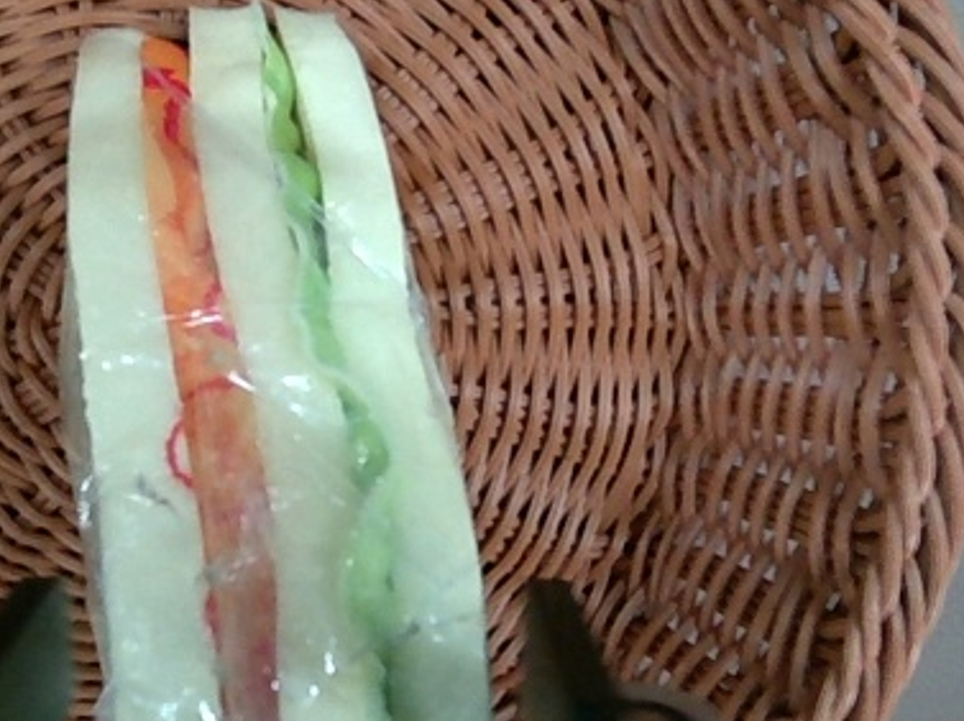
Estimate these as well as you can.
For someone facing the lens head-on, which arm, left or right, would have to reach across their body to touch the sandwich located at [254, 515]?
left

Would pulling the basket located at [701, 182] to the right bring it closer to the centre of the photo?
no

